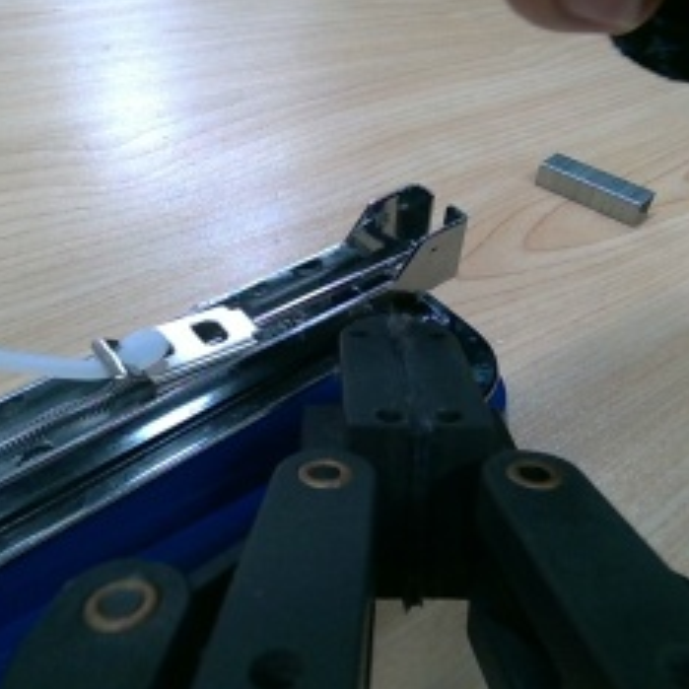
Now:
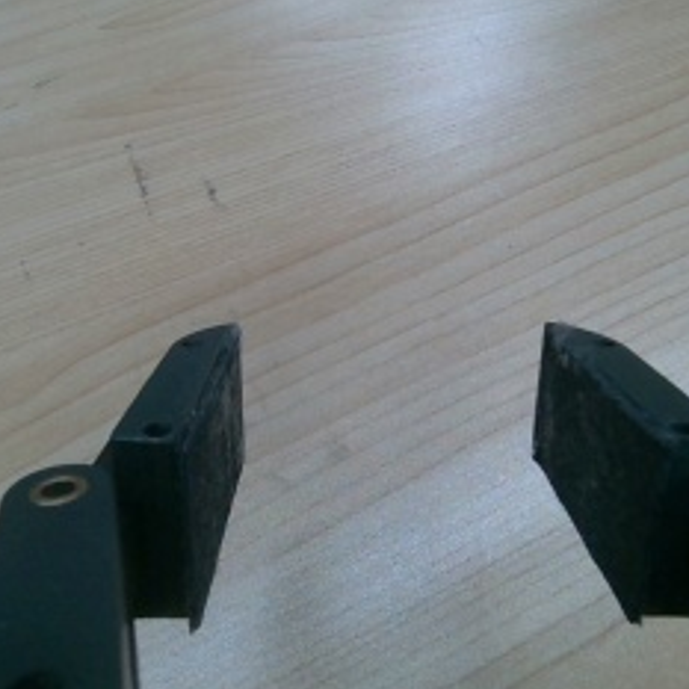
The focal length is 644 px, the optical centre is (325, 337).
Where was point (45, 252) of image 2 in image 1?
out of view
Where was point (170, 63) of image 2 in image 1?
out of view
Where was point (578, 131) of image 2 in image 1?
out of view
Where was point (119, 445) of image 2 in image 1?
on the gripper
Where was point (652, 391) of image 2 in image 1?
on the gripper
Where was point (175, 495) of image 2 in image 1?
on the gripper
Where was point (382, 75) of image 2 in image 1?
out of view
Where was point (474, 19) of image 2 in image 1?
out of view
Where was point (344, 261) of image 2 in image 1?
out of view
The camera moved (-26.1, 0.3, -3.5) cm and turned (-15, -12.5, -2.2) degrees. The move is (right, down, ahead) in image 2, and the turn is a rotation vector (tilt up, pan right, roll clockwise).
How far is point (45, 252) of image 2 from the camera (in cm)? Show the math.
Same point in image 1: out of view, so can't triangulate
Estimated depth ≈ 20.3 cm
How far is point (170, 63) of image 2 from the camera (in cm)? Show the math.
Same point in image 1: out of view, so can't triangulate
Estimated depth ≈ 25.5 cm
